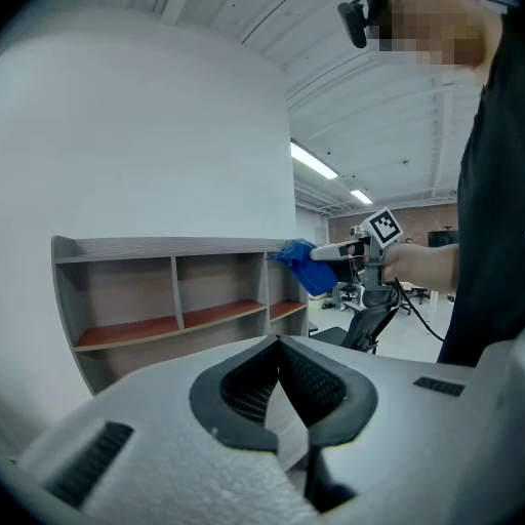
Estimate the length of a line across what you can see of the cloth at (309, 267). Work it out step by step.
Physical span ~ 13.1 cm
Edge pixels: (286, 246), (332, 288)
Span in pixels = sqrt((332 - 286)**2 + (288 - 246)**2) = 62 px
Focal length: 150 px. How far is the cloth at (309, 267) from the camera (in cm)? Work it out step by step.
Distance from the camera = focal length * physical span / span in pixels = 150 * 13.1 / 62 = 31.7 cm
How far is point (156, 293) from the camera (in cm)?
41.9
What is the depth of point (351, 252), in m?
0.287
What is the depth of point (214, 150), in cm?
54.2
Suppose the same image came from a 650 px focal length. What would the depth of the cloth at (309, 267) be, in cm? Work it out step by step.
Distance from the camera = focal length * physical span / span in pixels = 650 * 13.1 / 62 = 137.3 cm
